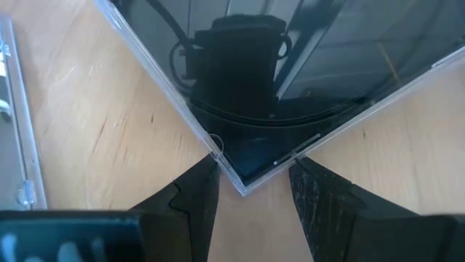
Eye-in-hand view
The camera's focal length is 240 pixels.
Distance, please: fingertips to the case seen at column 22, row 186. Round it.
10 cm
